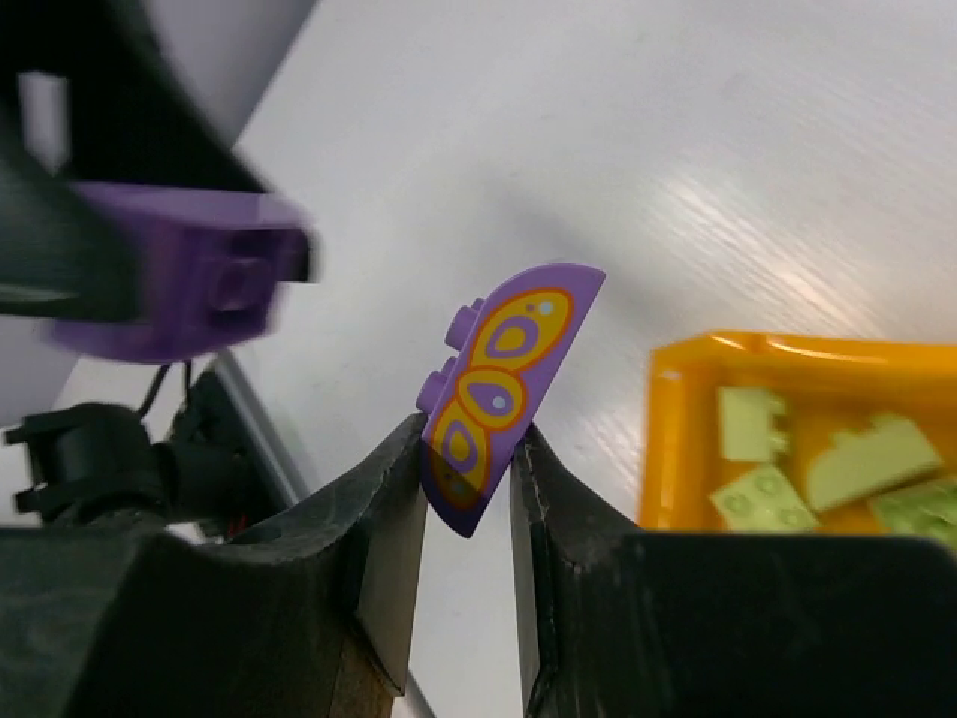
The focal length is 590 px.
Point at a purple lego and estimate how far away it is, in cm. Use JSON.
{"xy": [217, 250], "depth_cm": 11.8}
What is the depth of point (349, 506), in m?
0.09
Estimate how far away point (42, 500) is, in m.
0.34
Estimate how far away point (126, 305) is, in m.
0.10
